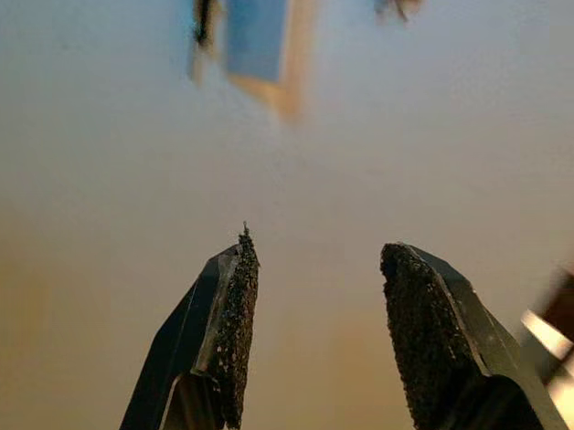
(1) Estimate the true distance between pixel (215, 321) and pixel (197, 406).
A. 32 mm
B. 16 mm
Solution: B.
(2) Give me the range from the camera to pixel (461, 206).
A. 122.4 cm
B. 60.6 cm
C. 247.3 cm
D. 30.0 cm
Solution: D.
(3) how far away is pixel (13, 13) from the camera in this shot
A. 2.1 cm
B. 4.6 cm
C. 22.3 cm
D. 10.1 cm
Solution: C.
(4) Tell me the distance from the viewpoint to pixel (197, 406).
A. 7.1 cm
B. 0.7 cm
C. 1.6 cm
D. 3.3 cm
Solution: A.
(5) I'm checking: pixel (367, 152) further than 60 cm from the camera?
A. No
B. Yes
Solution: A.
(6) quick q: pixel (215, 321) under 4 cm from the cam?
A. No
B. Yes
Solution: A.
